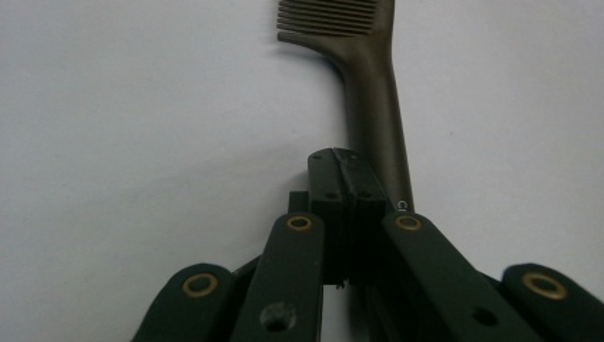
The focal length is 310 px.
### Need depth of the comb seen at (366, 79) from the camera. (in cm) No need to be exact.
Around 12 centimeters.

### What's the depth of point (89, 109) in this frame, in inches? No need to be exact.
Around 4 inches.

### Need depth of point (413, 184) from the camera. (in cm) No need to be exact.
Around 13 centimeters.

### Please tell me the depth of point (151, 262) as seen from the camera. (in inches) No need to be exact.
Around 4 inches.

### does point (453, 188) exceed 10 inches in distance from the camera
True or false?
False.

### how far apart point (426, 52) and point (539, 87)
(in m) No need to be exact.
Around 0.07 meters.

